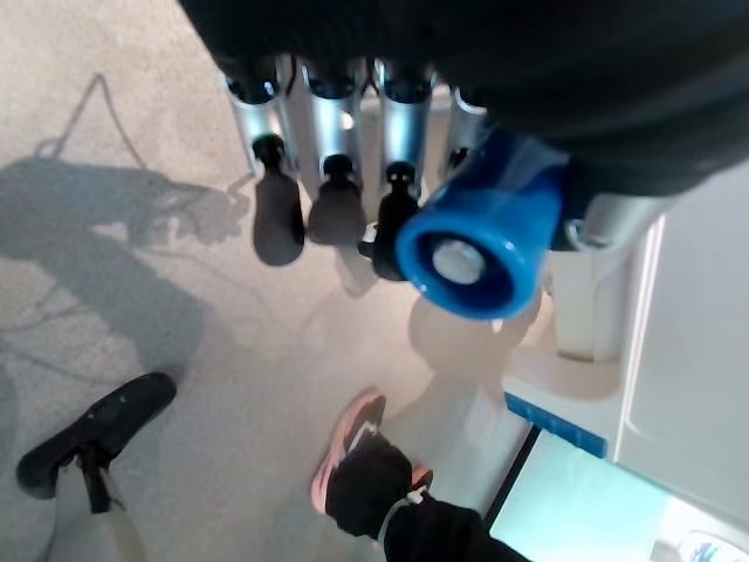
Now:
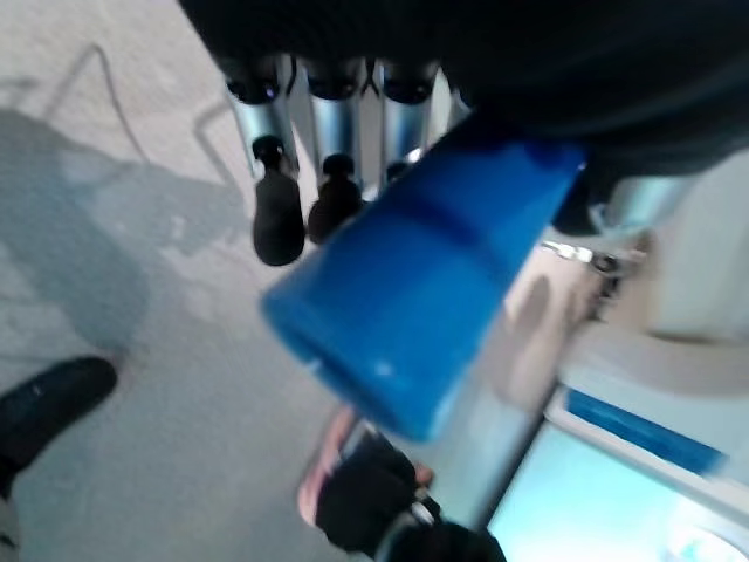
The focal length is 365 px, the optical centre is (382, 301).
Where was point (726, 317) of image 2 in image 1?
[599, 345]
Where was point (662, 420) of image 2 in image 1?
[570, 415]
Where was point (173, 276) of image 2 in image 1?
[216, 310]
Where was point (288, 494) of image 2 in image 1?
[303, 486]
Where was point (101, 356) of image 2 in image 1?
[164, 372]
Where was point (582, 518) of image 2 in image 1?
[578, 517]
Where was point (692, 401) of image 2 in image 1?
[582, 401]
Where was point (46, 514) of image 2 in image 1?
[120, 496]
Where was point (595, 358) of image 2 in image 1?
[524, 372]
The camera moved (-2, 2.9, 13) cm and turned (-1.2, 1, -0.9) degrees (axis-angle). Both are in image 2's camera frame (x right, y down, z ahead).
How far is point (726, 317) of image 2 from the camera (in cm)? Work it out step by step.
In image 1: (599, 345)
Lens distortion: small
With the camera's turn undone = (599, 345) rotated by (1.2, -1, 0.9) degrees = (589, 340)
Disparity in x = 589 − 726 = -137 px
Pixels from centre = 589 − 382 = 207 px
Depth = (focal length × move right − pixels from centre × move ahead) / disparity = (365 × (-2) − 207 × 13) / (-137) = (-730 − 2691) / (-137) = -3421 / (-137) = 25.0 cm
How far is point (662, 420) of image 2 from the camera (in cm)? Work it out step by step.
In image 1: (570, 415)
Lens distortion: small
With the camera's turn undone = (570, 415) rotated by (1.2, -1, 0.9) degrees = (559, 409)
Disparity in x = 559 − 662 = -103 px
Pixels from centre = 559 − 382 = 177 px
Depth = (focal length × move right − pixels from centre × move ahead) / disparity = (365 × (-2) − 177 × 13) / (-103) = (-730 − 2301) / (-103) = -3031 / (-103) = 29.4 cm
